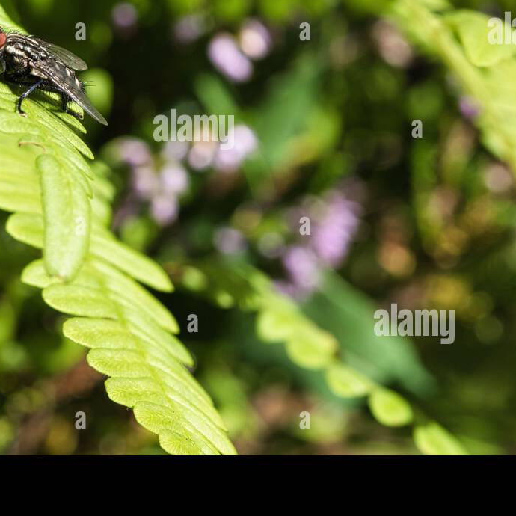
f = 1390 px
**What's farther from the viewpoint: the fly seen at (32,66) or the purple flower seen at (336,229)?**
the purple flower

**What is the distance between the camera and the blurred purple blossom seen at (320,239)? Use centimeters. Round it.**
15 cm

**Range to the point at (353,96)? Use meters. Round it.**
0.17 m

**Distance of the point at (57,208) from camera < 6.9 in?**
yes

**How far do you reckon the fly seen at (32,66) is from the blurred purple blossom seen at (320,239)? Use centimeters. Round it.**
6 cm

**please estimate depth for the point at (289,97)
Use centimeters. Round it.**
15 cm

